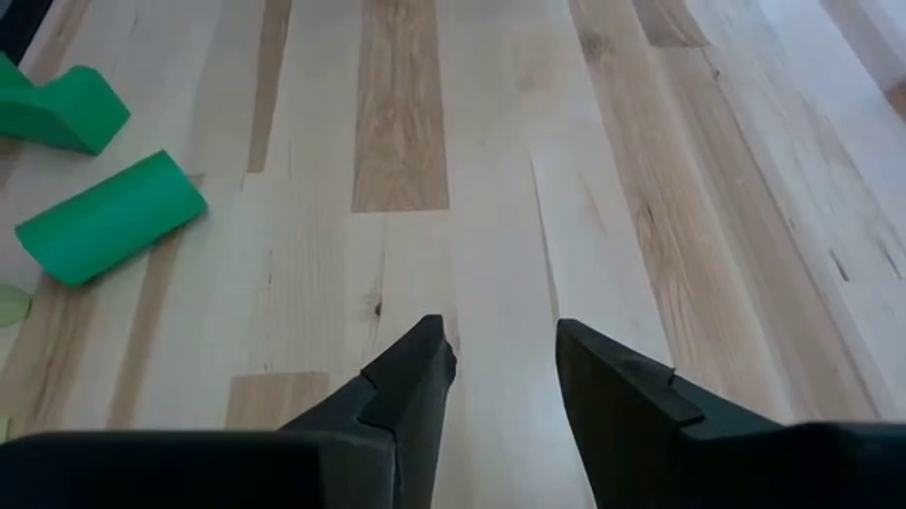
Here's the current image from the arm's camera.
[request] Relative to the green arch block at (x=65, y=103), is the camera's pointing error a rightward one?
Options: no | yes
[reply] yes
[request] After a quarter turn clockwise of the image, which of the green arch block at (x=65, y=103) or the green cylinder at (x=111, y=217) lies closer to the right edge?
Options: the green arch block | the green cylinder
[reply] the green arch block
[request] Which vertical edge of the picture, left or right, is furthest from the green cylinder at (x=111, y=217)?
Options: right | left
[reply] right
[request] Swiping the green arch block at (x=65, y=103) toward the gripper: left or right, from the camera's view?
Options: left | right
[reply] right
